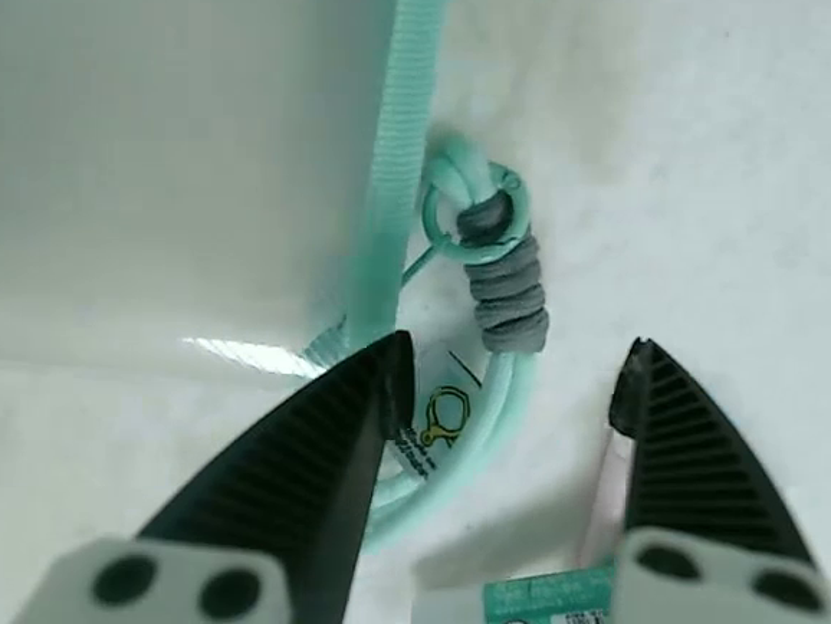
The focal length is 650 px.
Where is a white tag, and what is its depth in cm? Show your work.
Position in the image: (446, 386)
Edges: (414, 475), (454, 355)
Span in pixels = sqrt((454 - 414)^2 + (475 - 355)^2) = 126 px
Physical span ≈ 3.3 cm
Distance = focal length * physical span / span in pixels = 650 * 3.3 / 126 = 17.0 cm
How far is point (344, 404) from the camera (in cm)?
11.2
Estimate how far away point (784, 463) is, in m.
0.193
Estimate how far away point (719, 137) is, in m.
0.161
